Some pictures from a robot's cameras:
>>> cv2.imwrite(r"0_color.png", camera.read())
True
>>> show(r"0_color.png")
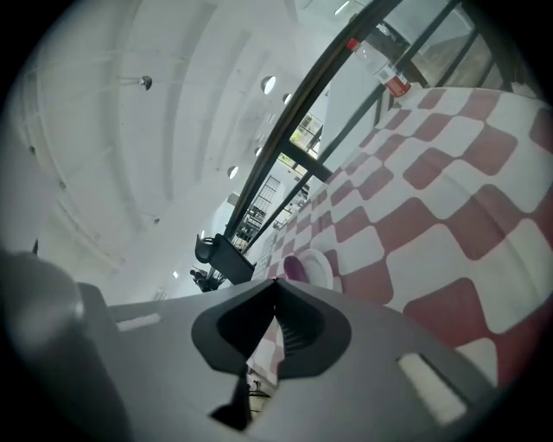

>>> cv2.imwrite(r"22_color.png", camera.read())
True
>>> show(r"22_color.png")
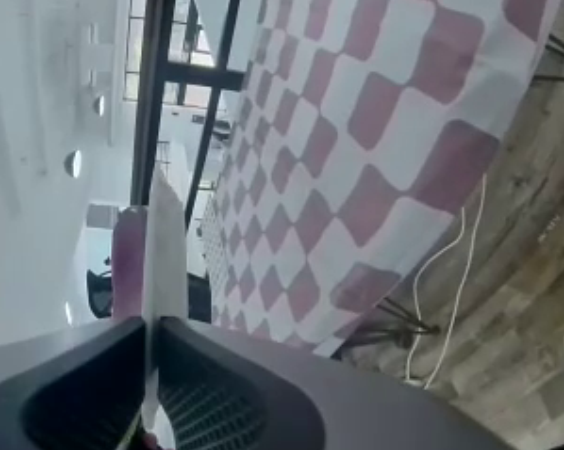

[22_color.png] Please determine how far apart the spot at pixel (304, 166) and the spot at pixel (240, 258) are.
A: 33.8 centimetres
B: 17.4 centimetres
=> A
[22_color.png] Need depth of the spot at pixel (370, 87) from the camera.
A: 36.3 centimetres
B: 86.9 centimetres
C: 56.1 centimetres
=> A
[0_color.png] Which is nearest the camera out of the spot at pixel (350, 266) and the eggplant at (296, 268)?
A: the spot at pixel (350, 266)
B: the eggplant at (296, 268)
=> A
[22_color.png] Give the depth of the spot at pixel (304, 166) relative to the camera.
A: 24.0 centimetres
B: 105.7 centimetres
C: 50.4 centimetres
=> C
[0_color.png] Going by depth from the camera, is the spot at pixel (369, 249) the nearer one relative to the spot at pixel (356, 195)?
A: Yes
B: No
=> A
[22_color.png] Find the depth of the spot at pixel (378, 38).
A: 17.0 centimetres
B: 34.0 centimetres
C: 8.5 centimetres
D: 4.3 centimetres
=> B
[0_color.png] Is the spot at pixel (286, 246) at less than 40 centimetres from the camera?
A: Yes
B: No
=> B
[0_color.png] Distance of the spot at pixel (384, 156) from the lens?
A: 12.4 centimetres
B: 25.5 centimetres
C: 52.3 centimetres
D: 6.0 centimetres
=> B
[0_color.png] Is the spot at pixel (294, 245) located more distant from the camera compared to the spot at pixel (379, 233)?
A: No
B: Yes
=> B
